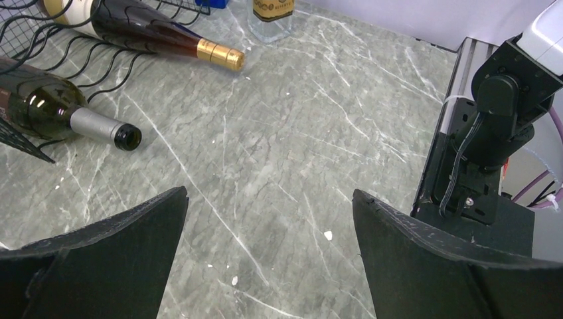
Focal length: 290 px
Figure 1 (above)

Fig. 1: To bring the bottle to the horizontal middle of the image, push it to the right.
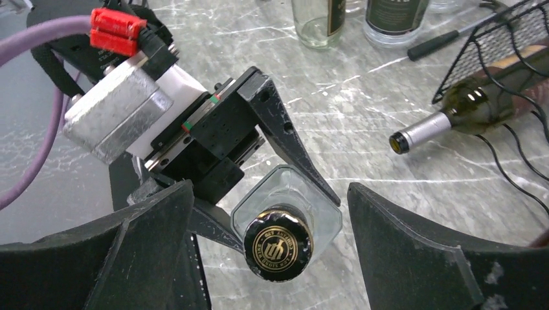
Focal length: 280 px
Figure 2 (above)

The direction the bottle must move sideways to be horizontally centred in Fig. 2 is left.
